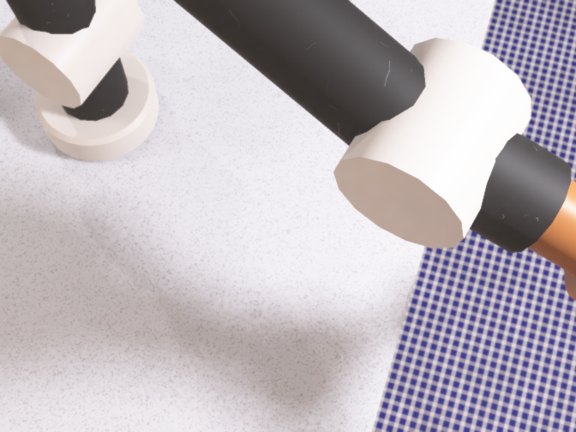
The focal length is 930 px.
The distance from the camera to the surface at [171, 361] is 73.3 cm.
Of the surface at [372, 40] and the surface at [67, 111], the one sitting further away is the surface at [67, 111].
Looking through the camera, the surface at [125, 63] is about 80.9 cm away.
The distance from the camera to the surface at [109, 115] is 78.5 cm.
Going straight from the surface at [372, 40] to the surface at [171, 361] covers 35.5 cm.
